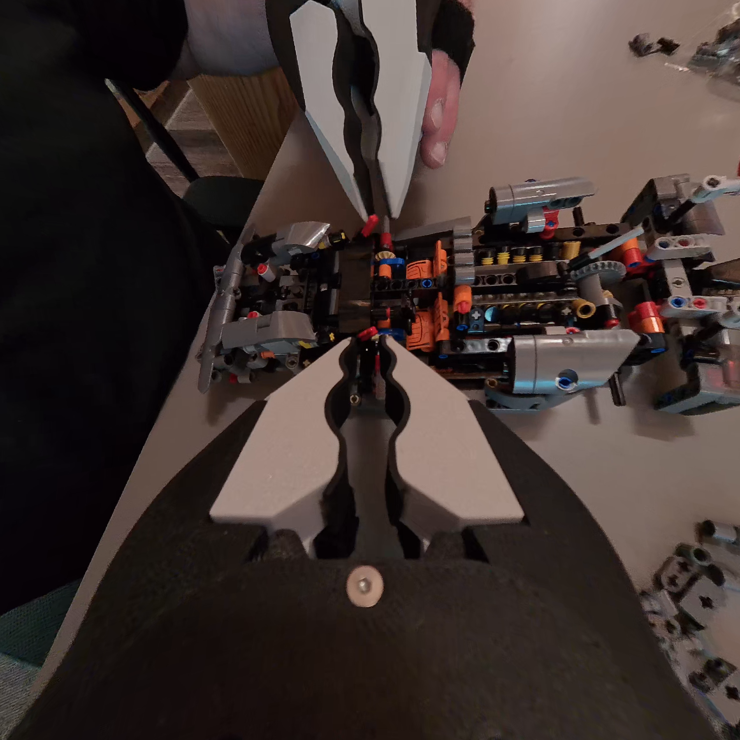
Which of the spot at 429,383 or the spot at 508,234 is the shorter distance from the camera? The spot at 429,383
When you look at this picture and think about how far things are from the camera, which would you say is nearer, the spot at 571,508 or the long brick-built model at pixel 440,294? The spot at 571,508
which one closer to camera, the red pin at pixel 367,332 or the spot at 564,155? The red pin at pixel 367,332
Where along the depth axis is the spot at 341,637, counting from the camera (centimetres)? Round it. 4 cm
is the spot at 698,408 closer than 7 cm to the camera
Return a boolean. False
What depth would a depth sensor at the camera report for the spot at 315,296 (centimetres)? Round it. 17 cm
